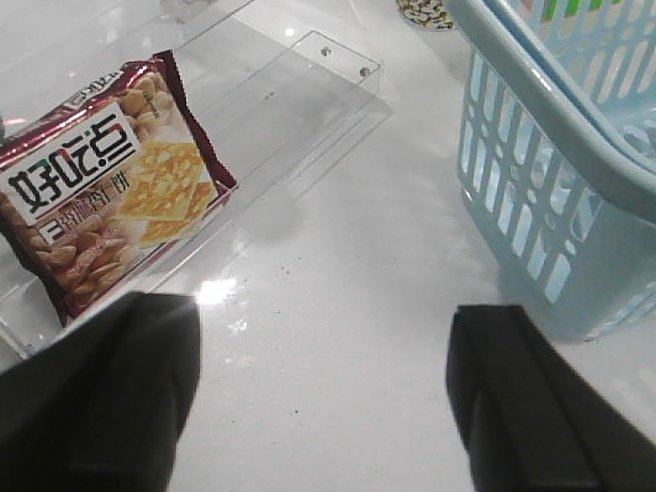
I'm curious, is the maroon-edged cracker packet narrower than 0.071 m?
No.
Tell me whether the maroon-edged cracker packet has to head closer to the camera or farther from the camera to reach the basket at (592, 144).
closer
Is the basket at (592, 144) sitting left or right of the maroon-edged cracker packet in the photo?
right
